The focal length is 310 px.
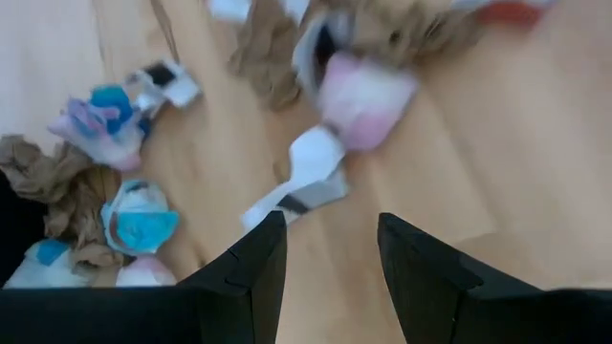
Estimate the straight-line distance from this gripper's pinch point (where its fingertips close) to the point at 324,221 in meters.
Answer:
0.08

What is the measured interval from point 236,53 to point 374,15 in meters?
0.11

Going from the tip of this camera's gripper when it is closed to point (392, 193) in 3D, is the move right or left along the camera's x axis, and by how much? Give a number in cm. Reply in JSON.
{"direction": "right", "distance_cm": 3.8}

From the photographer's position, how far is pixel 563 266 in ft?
0.50

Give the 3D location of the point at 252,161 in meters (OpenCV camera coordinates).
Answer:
(-0.037, -0.009, 0.206)

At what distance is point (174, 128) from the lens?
0.23 meters

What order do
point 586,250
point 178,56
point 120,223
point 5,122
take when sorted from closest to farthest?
1. point 586,250
2. point 120,223
3. point 178,56
4. point 5,122

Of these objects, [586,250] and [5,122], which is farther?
[5,122]

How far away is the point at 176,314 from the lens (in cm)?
3.5

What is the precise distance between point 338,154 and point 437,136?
0.06 metres

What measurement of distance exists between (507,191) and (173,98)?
0.700 feet

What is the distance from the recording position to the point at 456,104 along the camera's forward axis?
178 millimetres

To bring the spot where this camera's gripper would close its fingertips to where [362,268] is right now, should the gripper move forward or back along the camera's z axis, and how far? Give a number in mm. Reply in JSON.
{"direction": "forward", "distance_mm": 66}

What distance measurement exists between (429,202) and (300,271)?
85 millimetres

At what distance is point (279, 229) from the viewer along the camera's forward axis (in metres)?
0.09

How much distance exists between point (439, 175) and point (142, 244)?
0.18 m

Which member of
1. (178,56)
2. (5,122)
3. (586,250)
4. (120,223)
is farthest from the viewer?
(5,122)

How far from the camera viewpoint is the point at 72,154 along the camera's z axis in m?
0.22

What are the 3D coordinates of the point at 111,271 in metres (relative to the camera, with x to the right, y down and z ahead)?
(-0.141, 0.069, 0.219)

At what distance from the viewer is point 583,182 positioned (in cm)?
15.5

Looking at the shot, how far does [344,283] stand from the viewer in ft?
0.58

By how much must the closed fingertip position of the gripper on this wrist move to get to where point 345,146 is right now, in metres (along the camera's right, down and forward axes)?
(0.011, -0.035, 0.068)

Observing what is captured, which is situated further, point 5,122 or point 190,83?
point 5,122

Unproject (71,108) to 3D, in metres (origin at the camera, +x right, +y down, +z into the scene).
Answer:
(-0.150, -0.042, 0.193)

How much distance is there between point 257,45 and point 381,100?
3.56 inches

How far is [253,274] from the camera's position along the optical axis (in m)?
0.06

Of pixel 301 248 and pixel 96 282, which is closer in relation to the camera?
pixel 301 248
